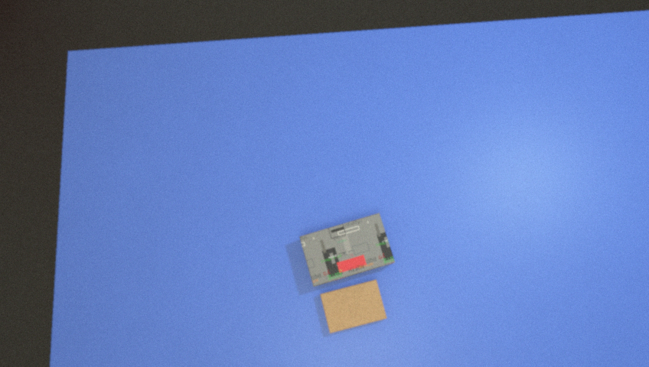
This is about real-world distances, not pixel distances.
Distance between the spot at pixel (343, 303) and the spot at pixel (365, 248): 5.7 centimeters
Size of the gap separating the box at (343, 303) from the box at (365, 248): 0.8 centimeters
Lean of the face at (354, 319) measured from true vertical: 90°
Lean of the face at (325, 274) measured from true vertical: 90°
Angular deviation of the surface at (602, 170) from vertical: 90°
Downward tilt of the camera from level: 78°
